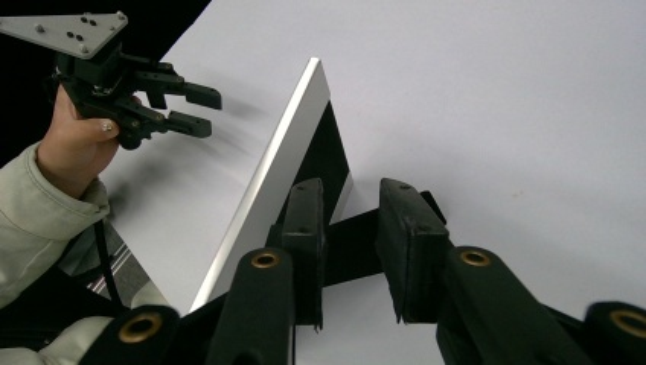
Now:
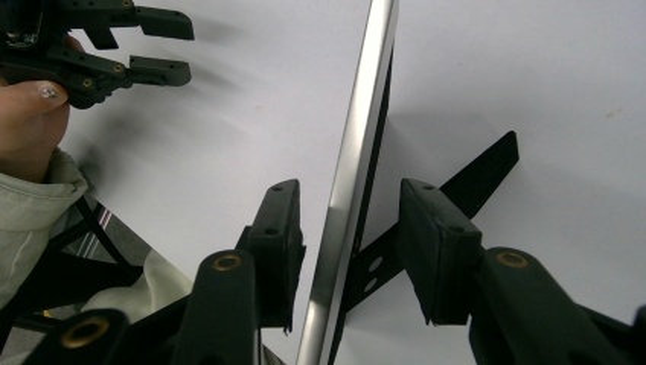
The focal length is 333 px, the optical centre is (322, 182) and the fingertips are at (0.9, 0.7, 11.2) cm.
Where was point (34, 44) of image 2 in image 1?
[108, 95]
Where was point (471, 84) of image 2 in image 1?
[418, 163]
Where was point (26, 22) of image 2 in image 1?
[109, 80]
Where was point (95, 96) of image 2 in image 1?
[137, 134]
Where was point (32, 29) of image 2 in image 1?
[111, 85]
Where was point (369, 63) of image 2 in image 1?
[295, 101]
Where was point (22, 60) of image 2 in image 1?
[100, 103]
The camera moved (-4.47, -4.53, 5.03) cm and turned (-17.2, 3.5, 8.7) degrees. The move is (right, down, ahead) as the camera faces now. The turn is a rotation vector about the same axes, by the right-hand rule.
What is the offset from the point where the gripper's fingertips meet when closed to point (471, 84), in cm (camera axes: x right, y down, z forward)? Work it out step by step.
Match in image 1: (418, 163)
Lens distortion: small
Without the rotation = (418, 163) rotated by (17.2, -3.5, -8.7) degrees = (390, 45)
Disparity in x = 390 - 471 = -81 px
Pixels from centre = 390 - 322 = 68 px
Depth = (focal length × move right - pixels from centre × move ahead) / disparity = (333 × (-4.47) - 68 × 5.03) / (-81) = (-1488.51 - 342.04) / (-81) = -1830.55 / (-81) = 22.6 cm
Right of the camera = (x - centre x) × depth / focal length = (471 - 322) × 22.6 / 333 = 10.1 cm
Down from the camera = (y - centre y) × depth / focal length = (84 - 182) × 22.6 / 333 = -6.7 cm
From the fingertips = (right, down, depth) - fingertips = (10.1, -6.7, 22.6) - (0.9, 0.7, 11.2) = (9.2, -7.4, 11.4) cm
Between the fingers? no
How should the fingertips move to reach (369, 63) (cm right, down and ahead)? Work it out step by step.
Match in image 1: (295, 101)
Lens distortion: small
Without the rotation = (295, 101) rotated by (17.2, -3.5, -8.7) degrees = (247, -10)
Disparity in x = 247 - 369 = -122 px
Pixels from centre = 247 - 322 = -75 px
Depth = (focal length × move right - pixels from centre × move ahead) / disparity = (333 × (-4.47) - (-75) × 5.03) / (-122) = (-1488.51 - (-377.25)) / (-122) = -1111.26 / (-122) = 9.1 cm
Right of the camera = (x - centre x) × depth / focal length = (369 - 322) × 9.1 / 333 = 1.3 cm
Down from the camera = (y - centre y) × depth / focal length = (63 - 182) × 9.1 / 333 = -3.3 cm
From the fingertips = (right, down, depth) - fingertips = (1.3, -3.3, 9.1) - (0.9, 0.7, 11.2) = (0.4, -4.0, -2.1) cm
Between the fingers? no
